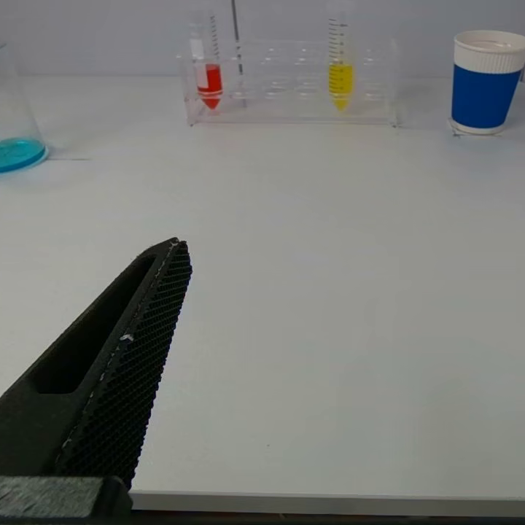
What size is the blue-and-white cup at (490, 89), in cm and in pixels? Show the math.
Actual span: about 10.9 cm
Edges: (489, 133), (493, 31)
Span in the image = sqrt((493 - 489)^2 + (133 - 31)^2) = 102 px
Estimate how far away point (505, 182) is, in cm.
43.7
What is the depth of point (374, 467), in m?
0.22
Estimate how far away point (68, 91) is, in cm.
63.0
